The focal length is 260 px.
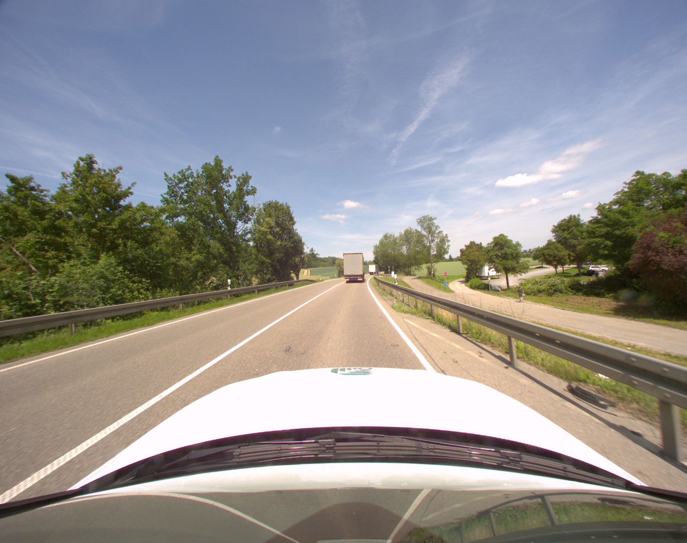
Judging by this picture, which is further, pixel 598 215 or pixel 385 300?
pixel 598 215

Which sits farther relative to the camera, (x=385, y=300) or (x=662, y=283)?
(x=662, y=283)

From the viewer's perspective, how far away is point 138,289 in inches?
476

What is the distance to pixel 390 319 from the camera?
8158 millimetres

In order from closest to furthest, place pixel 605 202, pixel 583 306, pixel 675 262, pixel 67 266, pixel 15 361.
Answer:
pixel 15 361 → pixel 67 266 → pixel 675 262 → pixel 583 306 → pixel 605 202

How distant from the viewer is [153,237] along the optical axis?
44.9ft

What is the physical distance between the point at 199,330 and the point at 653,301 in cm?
3404

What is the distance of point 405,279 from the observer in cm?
6436

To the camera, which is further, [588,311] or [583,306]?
[583,306]

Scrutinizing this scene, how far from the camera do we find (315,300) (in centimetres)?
1412

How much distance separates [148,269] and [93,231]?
2701 millimetres

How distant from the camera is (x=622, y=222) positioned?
86.2 feet

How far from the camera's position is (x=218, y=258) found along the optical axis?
2366cm

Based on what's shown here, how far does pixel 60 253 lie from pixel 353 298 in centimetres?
1379

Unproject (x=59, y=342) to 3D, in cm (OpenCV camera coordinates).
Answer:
(-656, 163, 583)

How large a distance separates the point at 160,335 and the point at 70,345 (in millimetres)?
1672

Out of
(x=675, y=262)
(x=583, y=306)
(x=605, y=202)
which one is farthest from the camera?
(x=605, y=202)

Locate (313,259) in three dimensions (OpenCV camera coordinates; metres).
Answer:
(-8.63, -2.60, 62.97)

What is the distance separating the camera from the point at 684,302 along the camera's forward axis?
760 inches

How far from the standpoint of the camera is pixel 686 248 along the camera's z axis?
1716cm

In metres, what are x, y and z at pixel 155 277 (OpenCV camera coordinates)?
(-10.11, 0.38, 13.48)

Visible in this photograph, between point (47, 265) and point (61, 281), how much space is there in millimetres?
2704

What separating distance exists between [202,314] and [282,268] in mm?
22181
